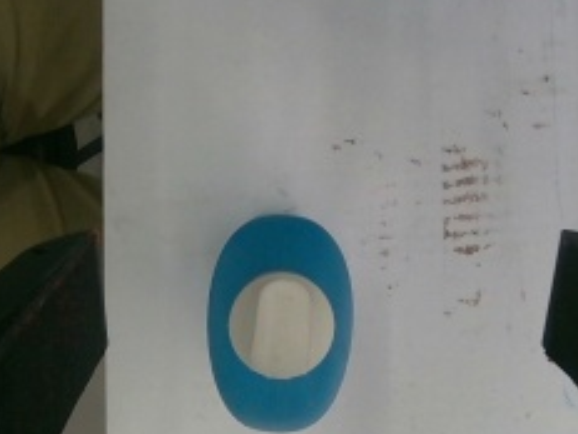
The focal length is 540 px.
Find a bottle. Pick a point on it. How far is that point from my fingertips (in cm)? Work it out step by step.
Where the fingertips would meet: pixel (316, 257), depth ≈ 11.2 cm
Bottle: pixel (282, 397), depth ≈ 19.1 cm
Ahead = object depth - fingertip depth = 19.1 - 11.2 = 7.9 cm
Right of the fingertips ≈ -0.6 cm
Down from the fingertips ≈ 5.4 cm
Distance = √(ahead² + right² + down²) = √(7.9² + (-0.6)² + 5.4²) = 9.6 cm
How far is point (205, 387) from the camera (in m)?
0.359
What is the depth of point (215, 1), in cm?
36.2
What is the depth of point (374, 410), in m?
0.358
